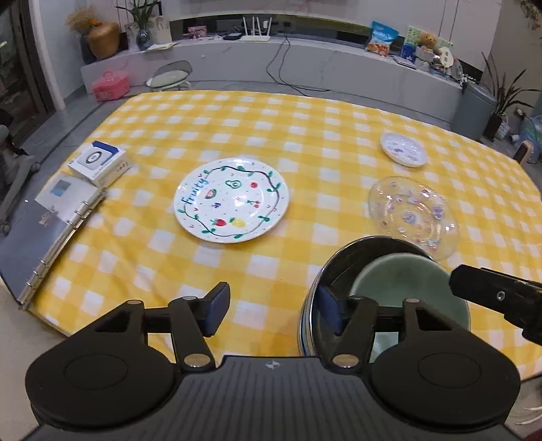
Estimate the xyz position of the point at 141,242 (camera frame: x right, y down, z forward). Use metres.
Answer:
(-0.149, 0.019, 0.260)

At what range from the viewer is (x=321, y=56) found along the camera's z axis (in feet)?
4.092

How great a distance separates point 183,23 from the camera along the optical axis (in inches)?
52.92

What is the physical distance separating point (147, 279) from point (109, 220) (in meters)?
0.111

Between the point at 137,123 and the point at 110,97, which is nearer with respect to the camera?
the point at 137,123

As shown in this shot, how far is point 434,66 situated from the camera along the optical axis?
1.165m

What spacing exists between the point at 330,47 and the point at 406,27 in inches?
23.16

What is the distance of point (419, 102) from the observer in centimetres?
130.9

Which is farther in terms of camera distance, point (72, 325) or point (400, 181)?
point (400, 181)

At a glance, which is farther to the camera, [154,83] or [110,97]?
[110,97]

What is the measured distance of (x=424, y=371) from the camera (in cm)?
4.8

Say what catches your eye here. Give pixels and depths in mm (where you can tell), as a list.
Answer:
- table [304, 118]: 433 mm
- steel bowl [326, 271]

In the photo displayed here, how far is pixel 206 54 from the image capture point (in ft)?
4.344

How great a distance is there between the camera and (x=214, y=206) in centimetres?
29.0

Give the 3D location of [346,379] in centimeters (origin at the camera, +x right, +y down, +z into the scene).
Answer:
(1.9, 3.9, 5.3)

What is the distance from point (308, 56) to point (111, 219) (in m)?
1.469

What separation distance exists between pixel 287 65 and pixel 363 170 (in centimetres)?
133.2

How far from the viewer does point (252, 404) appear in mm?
48
